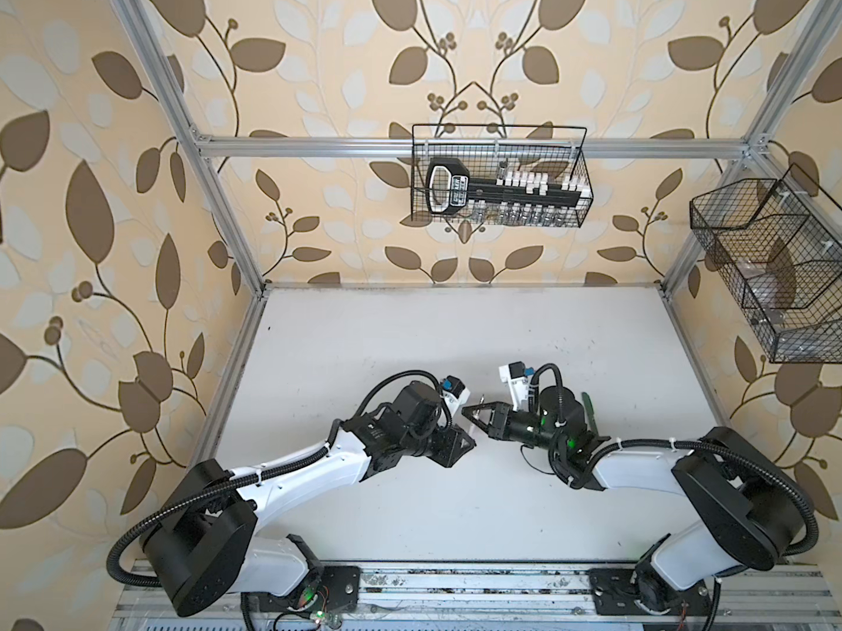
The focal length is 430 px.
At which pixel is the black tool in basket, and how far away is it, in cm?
(450, 190), 85.4 cm
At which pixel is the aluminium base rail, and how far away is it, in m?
(403, 607), 0.738 m
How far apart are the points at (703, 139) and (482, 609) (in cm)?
103.7
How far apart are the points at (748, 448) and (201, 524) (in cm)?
61.7
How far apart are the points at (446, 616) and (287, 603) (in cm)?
26.5
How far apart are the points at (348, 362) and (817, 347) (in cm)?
89.6
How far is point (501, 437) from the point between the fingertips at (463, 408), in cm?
11.0
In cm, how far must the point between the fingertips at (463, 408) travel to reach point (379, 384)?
17.6
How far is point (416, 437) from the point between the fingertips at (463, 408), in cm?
18.6
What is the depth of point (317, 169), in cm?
99.4
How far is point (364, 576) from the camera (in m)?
0.77
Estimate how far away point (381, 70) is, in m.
0.83
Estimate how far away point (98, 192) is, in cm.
70.2
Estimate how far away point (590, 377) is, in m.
1.04
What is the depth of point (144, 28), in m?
0.77
